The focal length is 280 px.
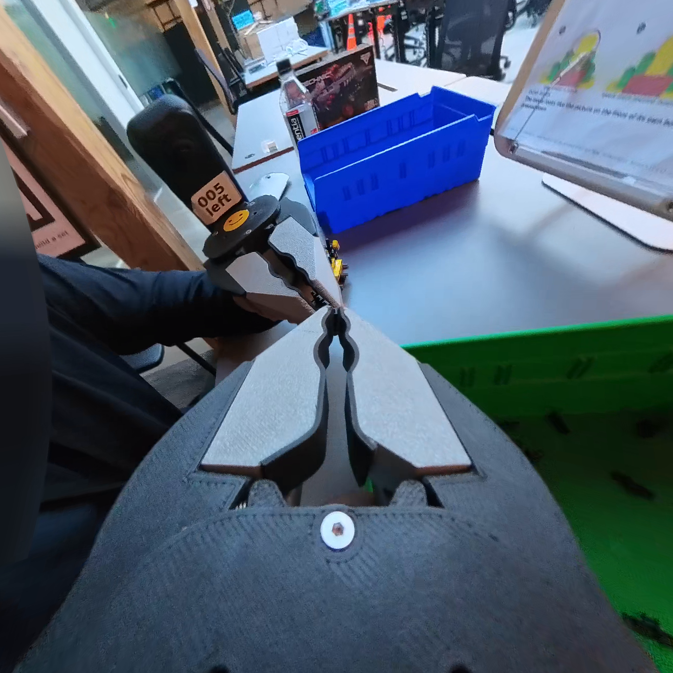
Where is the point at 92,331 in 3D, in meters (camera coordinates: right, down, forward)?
(-0.316, -0.007, 0.366)

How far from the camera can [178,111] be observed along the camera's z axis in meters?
0.175

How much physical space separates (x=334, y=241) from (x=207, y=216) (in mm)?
212

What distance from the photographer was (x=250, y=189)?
0.708m

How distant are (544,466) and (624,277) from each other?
227mm

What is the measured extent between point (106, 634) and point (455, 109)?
67.1 centimetres

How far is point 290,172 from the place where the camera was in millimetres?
751

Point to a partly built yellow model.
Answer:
(337, 260)

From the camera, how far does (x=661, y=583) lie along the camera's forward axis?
0.165 meters

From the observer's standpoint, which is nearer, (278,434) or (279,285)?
(278,434)

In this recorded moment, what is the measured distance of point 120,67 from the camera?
413.6cm

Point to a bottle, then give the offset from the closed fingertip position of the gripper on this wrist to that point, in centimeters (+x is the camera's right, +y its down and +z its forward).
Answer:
(297, 105), offset (-8.4, -47.9, 45.1)

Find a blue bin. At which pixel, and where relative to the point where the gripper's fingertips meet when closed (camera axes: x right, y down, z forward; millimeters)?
[393,175], offset (89, -237, 287)

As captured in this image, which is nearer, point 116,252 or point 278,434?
point 278,434

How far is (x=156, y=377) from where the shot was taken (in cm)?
154.2

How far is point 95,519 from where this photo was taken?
27.2 cm

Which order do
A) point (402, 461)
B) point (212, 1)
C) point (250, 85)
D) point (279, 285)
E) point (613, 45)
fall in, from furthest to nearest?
point (212, 1), point (250, 85), point (613, 45), point (279, 285), point (402, 461)

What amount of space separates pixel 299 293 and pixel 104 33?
21.669 ft

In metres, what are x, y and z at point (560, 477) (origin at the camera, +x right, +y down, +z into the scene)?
(0.165, 0.104, 0.208)

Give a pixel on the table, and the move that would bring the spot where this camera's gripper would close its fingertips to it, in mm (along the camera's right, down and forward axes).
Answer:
(510, 277), offset (207, -57, 183)

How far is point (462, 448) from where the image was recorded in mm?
68
